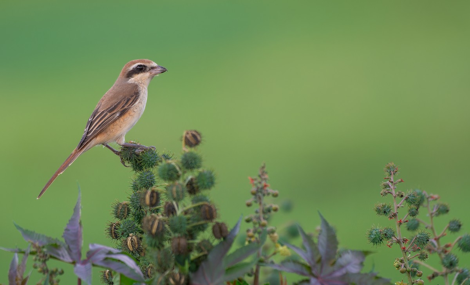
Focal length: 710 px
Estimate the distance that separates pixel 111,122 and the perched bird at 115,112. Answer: About 12 millimetres.
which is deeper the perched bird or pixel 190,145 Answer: The perched bird.
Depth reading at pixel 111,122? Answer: About 678 millimetres.
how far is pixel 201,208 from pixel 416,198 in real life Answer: About 126 millimetres.
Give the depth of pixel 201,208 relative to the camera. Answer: About 383 millimetres.
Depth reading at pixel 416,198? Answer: About 412 millimetres.
